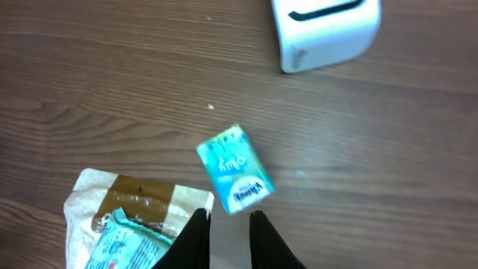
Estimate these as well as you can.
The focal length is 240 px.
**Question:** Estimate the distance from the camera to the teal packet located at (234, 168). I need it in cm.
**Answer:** 23.3

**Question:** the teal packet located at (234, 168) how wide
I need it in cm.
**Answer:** 5.0

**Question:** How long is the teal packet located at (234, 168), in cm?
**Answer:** 7.3

